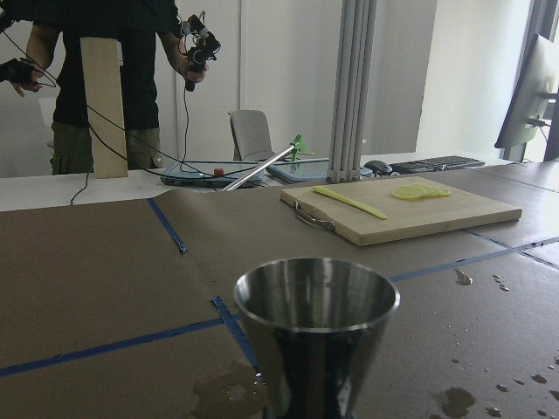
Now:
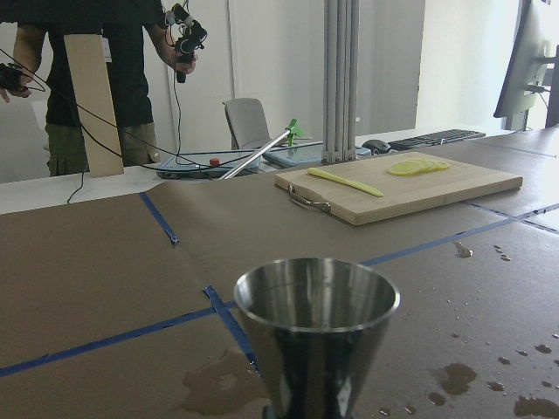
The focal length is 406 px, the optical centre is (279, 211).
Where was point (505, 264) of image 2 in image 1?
[503, 294]
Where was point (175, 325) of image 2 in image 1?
[184, 333]
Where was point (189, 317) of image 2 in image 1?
[197, 326]
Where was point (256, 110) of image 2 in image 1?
[260, 123]
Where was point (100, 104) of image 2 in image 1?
[109, 106]
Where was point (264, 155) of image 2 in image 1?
[267, 169]
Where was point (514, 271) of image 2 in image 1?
[512, 302]
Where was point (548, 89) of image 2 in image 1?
[549, 124]
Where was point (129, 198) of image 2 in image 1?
[137, 203]
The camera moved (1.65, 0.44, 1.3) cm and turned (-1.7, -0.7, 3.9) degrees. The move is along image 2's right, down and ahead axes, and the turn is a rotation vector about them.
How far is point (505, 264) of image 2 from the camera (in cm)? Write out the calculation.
Match in image 1: (503, 294)
Lens distortion: small
Without the rotation = (503, 294) rotated by (1.7, 0.7, -3.9) degrees = (513, 266)
Shift in x = 513 - 505 = 8 px, too small to triangulate
Estimated depth ~ 40.9 cm
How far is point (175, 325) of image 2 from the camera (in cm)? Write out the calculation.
Match in image 1: (184, 333)
Lens distortion: small
Without the rotation = (184, 333) rotated by (1.7, 0.7, -3.9) degrees = (198, 326)
Shift in x = 198 - 175 = 23 px
Pixels from centre = 198 - 279 = -81 px
Depth = (focal length * move right - pixels from centre * move ahead) / shift = (406 * 1.65 - (-81) * 1.3) / 23 = (669.9 - (-105.3)) / 23 = 775.2 / 23 = 33.7 cm
